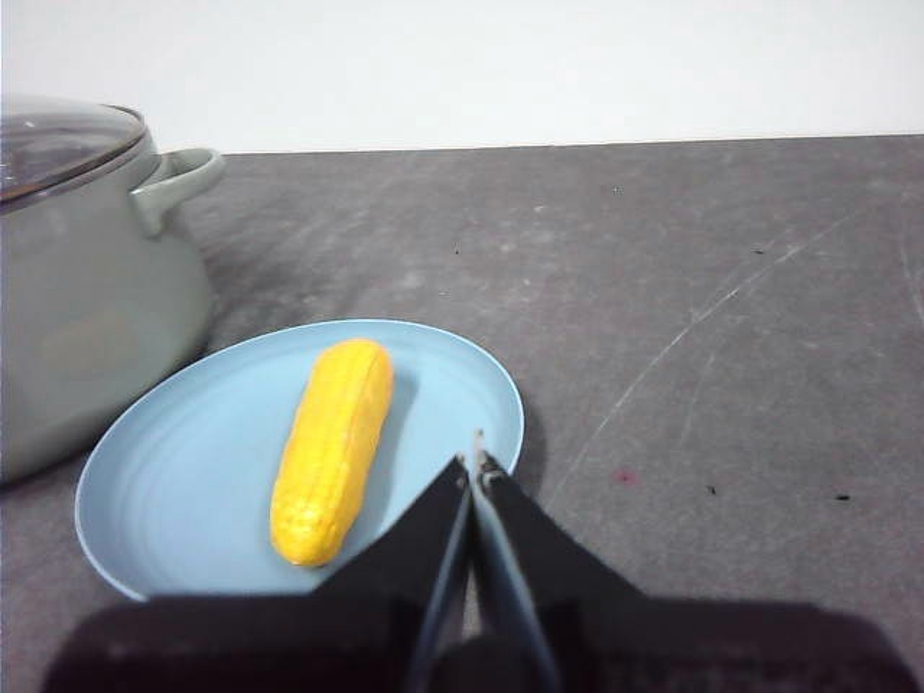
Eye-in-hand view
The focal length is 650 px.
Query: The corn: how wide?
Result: 0.04 metres
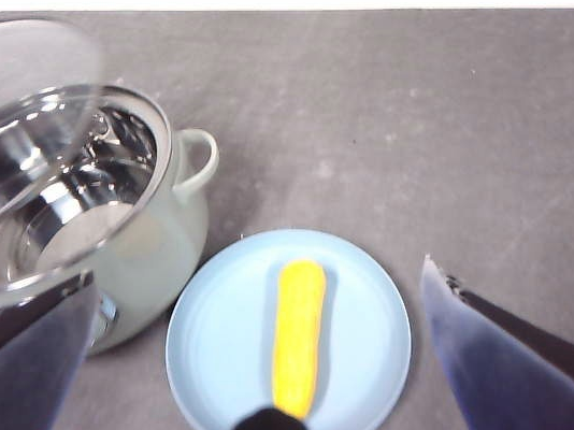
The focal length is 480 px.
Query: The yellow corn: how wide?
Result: 0.03 metres
